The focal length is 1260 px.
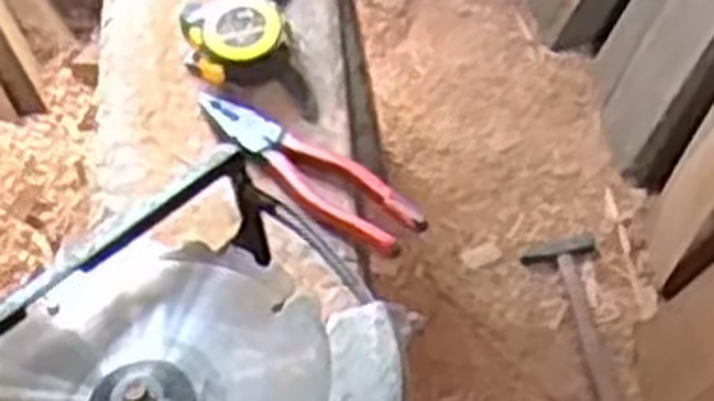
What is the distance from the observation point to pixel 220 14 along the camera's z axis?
0.91 metres

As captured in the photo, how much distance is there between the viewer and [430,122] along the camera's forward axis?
5.385 ft

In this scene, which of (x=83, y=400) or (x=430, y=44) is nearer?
(x=83, y=400)

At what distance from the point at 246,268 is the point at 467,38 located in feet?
3.97

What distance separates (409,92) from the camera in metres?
1.68

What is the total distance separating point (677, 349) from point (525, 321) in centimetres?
19.1

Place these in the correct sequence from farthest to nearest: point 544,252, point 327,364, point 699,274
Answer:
point 544,252, point 699,274, point 327,364

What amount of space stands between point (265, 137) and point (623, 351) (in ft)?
2.31

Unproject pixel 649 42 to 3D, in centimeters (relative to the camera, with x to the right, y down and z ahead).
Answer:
(35.1, -19.0, 151.5)

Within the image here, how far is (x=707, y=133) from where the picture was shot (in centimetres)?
139.3

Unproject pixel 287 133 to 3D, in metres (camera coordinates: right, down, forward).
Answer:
(-0.047, -0.045, 0.860)

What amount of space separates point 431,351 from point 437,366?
0.02 m

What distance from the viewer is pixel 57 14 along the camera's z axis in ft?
5.41

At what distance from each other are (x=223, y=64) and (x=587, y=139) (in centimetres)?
81.9

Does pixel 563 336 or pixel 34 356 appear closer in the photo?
pixel 34 356

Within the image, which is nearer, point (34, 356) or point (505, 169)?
point (34, 356)

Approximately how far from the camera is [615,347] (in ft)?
4.69

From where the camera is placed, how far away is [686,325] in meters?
1.35

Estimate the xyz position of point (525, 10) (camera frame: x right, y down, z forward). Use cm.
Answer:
(23.2, -26.2, 174.2)

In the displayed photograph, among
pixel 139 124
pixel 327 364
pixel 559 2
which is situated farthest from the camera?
pixel 559 2

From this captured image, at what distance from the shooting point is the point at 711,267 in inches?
53.34

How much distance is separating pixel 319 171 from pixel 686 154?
0.71 meters

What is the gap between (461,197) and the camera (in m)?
1.56
